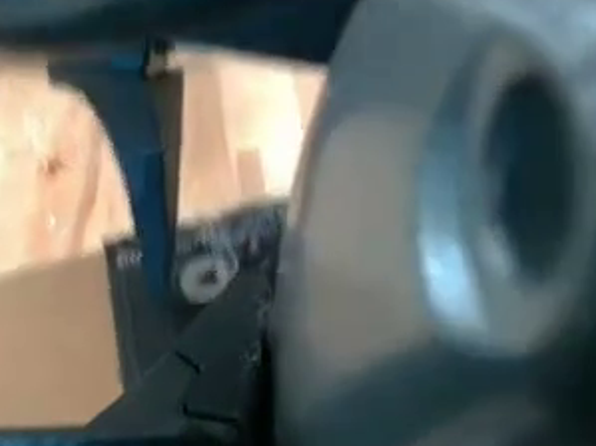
From this vantage point, how far off is the point at 52,146? Answer in a sentence. -> It's roughly 42.4 centimeters from the lens.
Checking: how far is the point at 184,377 from my camera right now? Tell me briefly. -> 7.3 centimeters.
need distance the point at 367,423 to the point at 184,377
Answer in a sentence. -> I'd say 2.1 centimeters.
I want to know how far the point at 108,156 is from the camera. Tell me briefly. -> Close to 41.2 centimeters.
how much further is the point at 260,186 than the point at 367,423 from the cam
Tell me briefly. -> About 31.5 centimeters further away.
Report the depth value at the point at 48,116. Tell me briefly. -> Around 44.6 centimeters.
How far off is the point at 214,353 from whoever took this picture? Answer in a sentence. -> I'd say 7.9 centimeters.
